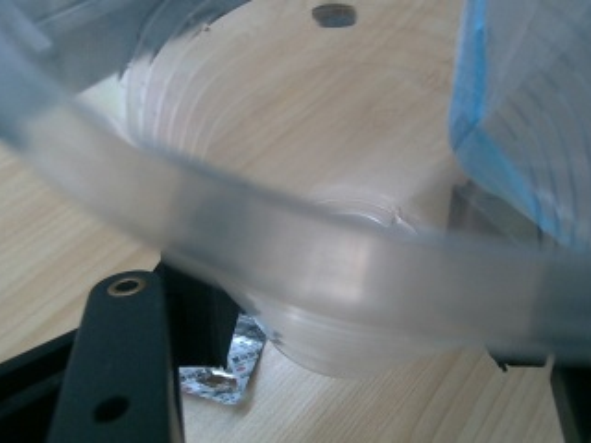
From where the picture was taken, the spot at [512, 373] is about 24cm away.
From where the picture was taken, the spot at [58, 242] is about 29cm away.
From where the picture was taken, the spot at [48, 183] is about 32cm away.
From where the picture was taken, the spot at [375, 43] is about 40cm away.
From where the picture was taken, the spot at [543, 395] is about 23cm away.
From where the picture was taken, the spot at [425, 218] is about 29cm away.
